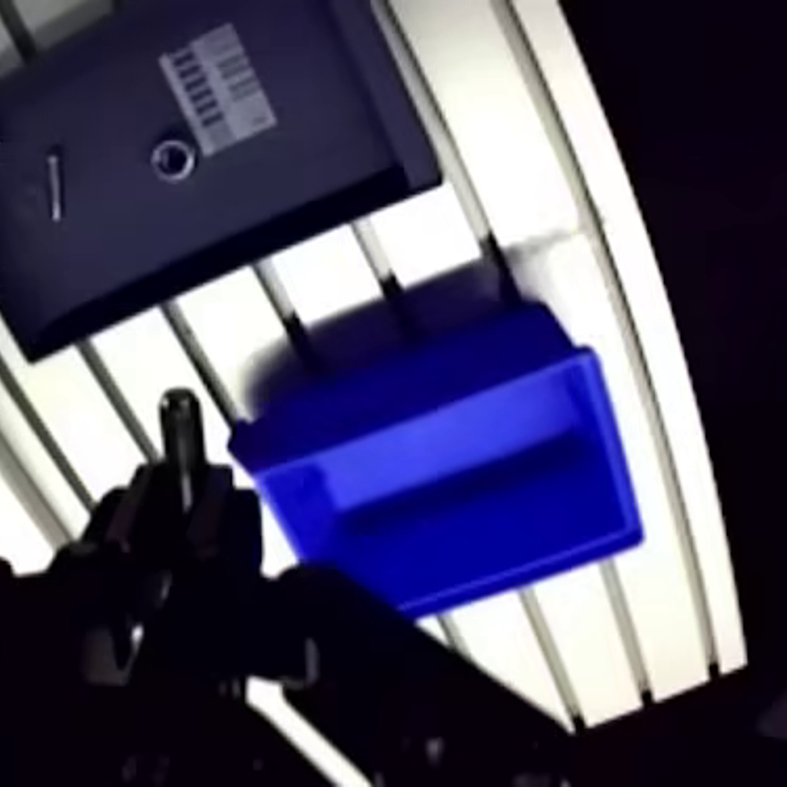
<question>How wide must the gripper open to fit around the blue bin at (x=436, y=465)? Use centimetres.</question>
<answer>Approximately 11.9 centimetres</answer>
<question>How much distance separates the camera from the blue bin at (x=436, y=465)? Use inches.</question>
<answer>Approximately 16.2 inches</answer>
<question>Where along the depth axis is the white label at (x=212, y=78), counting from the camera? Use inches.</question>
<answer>Approximately 12.8 inches</answer>
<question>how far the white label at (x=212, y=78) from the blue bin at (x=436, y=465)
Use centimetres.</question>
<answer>Approximately 22.0 centimetres</answer>
